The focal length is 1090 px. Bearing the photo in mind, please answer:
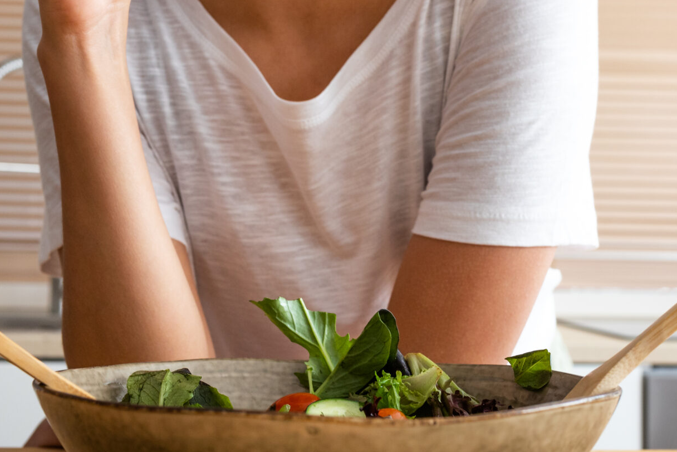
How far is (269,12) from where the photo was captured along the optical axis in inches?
47.2

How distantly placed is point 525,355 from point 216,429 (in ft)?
0.80

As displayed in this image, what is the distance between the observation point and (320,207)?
116cm

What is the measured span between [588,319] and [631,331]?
0.33 meters

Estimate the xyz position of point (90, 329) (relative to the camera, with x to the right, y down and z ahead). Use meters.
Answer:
(-0.22, 0.09, 0.97)

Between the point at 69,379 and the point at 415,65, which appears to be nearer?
the point at 69,379

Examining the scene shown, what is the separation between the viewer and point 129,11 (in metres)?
1.21

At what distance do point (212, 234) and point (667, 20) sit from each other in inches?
73.9

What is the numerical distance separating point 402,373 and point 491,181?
1.20ft

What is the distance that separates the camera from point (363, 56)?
1117 millimetres

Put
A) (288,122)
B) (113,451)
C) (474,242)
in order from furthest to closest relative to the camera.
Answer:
1. (288,122)
2. (474,242)
3. (113,451)

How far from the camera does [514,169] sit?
38.4 inches

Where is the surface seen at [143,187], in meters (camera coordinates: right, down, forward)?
(-0.17, -0.03, 0.94)

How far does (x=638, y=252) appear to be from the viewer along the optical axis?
2735 mm

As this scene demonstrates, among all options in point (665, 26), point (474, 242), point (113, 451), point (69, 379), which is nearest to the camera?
point (113, 451)

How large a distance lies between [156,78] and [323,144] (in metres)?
0.21

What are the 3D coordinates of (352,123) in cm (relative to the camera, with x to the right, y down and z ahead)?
(1, -11, 114)

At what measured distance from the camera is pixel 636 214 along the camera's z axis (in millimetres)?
2737

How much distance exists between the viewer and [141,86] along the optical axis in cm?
120

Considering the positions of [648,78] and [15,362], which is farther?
[648,78]

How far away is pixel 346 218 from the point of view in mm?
1156

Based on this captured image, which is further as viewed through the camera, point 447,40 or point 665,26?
point 665,26

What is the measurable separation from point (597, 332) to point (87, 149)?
151 cm
